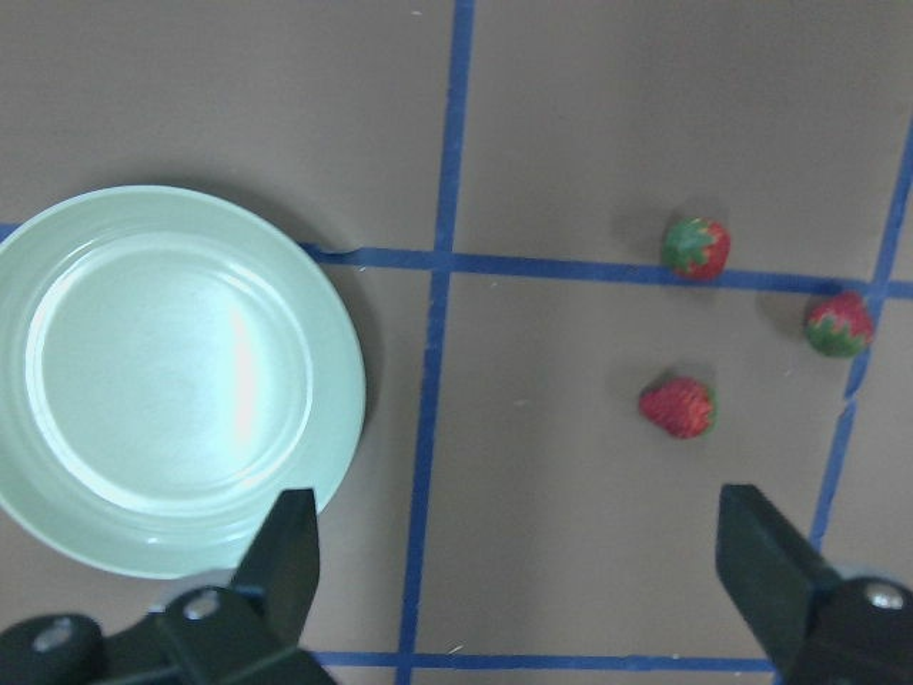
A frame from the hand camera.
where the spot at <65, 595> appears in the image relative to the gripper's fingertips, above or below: Below.
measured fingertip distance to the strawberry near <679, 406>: 8.2 inches.
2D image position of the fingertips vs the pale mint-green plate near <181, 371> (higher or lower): Lower.
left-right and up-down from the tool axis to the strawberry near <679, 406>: Right 3.7 inches, down 1.3 inches.
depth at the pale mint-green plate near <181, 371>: 13.4 inches.
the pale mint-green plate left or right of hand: Left.
